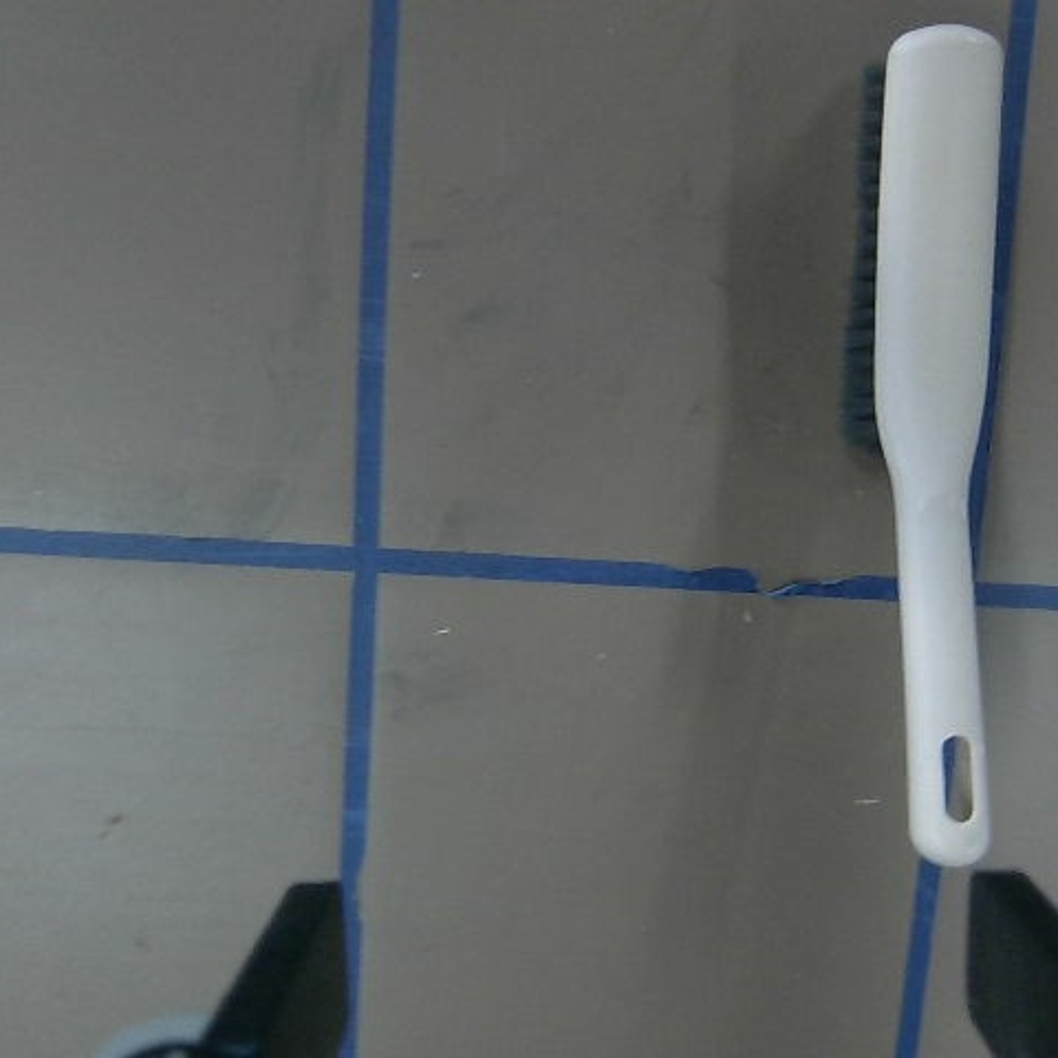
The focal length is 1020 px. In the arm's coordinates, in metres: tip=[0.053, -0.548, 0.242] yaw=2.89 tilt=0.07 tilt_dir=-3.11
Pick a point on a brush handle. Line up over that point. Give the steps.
Brush handle: at (946, 67)
Spot straight below the gripper: (566, 631)
Offset right in the image ≈ 0.123 m
Offset up in the image ≈ 0.195 m
Image right, in the arm's axes = (cos(yaw), sin(yaw)) = (cos(2.89), sin(2.89)) = (-0.969, 0.249)
Image up, in the arm's axes = (-sin(yaw), cos(yaw)) = (-0.249, -0.969)
Move = offset right · image right + offset up · image up = 0.123 · (-0.969, 0.249) + 0.195 · (-0.249, -0.969) = (-0.168, -0.158) m
Goal = tip + move = (0.053, -0.548) + (-0.168, -0.158) = (-0.115, -0.706) m
Length of the move = √((-0.168)² + (-0.158)²) = 0.231 m
Lined up to begin with (within 0.02 m)? 0.231 ≥ 0.02, so no
